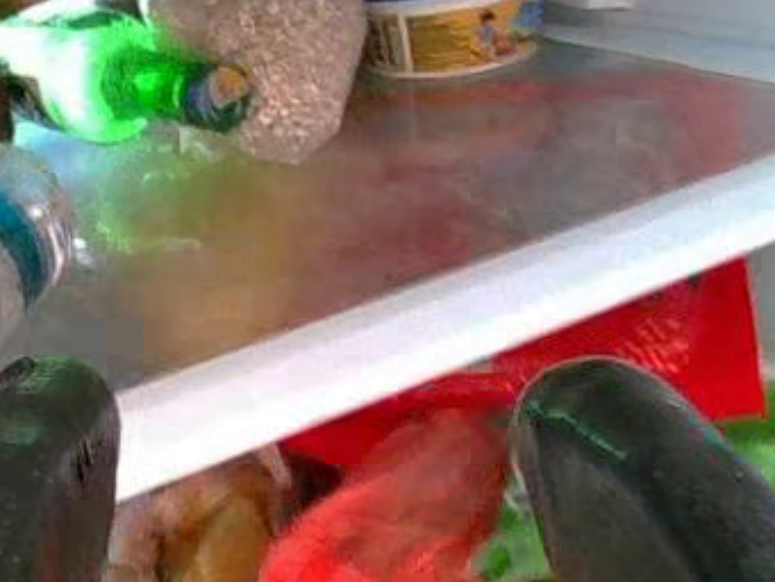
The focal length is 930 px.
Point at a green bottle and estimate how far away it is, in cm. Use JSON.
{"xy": [98, 71], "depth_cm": 44.0}
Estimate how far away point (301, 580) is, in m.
0.340
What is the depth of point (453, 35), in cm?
45.1
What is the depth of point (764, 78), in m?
0.371
